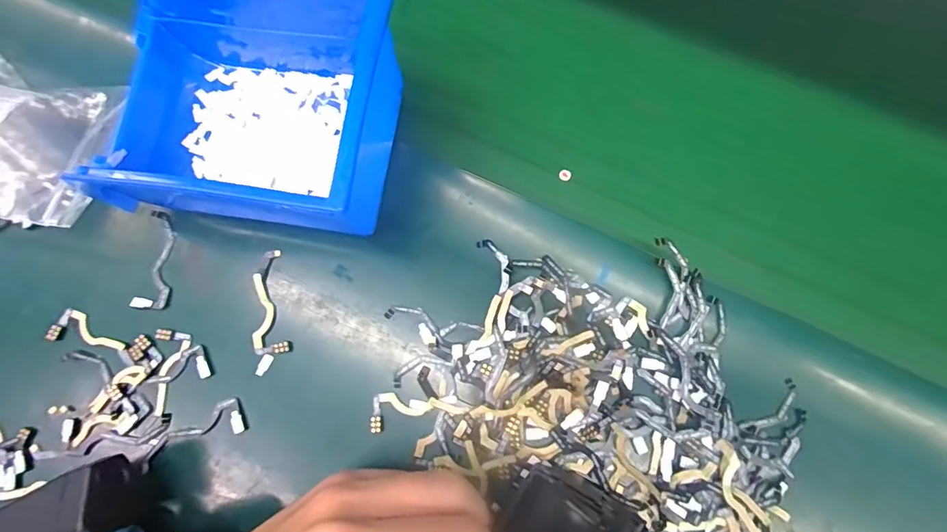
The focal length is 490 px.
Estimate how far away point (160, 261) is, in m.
0.259
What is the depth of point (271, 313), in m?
0.250
